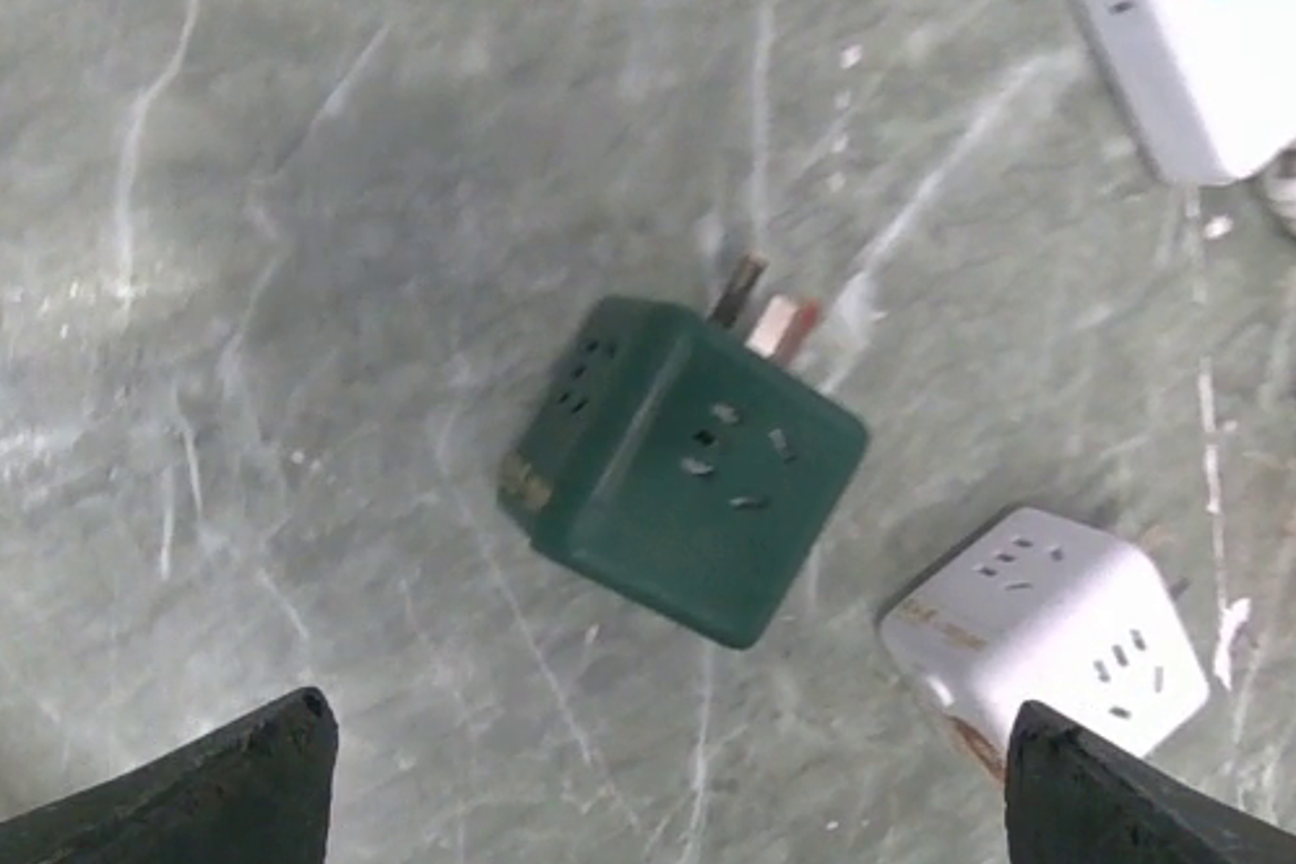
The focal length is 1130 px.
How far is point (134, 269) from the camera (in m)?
0.23
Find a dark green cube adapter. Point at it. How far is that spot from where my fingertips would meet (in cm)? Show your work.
Where the fingertips would meet: at (669, 717), depth: about 14.9 cm
Dark green cube adapter: at (683, 461), depth: about 22.6 cm
Forward = object depth - fingertip depth = 22.6 - 14.9 = 7.7 cm
Right of the fingertips: about 0.0 cm
Down from the fingertips: about -4.2 cm
Straight-line distance = sqrt(forward^2 + right^2 + down^2) = sqrt(7.7^2 + 0.0^2 + (-4.2)^2) = 8.8 cm
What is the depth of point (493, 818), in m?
0.29
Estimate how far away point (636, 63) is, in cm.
25.7
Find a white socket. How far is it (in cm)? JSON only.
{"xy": [1044, 623], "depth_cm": 27.6}
